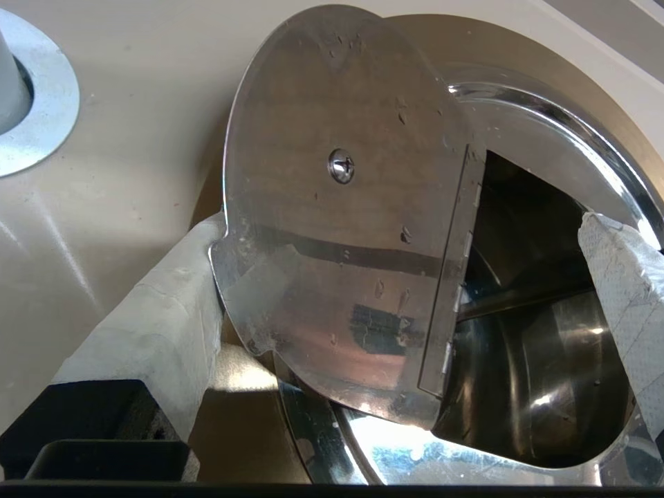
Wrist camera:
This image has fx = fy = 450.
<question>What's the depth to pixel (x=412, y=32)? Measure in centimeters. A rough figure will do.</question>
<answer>21 centimeters</answer>
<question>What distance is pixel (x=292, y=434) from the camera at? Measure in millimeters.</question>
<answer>146 millimeters</answer>
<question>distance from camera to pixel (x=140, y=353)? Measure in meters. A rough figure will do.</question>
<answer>0.08 meters</answer>
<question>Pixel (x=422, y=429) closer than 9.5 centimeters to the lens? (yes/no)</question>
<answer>no</answer>
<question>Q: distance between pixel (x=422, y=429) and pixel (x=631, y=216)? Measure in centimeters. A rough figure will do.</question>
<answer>18 centimeters</answer>
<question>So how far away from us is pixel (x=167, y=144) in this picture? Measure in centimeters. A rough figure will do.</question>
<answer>16 centimeters</answer>
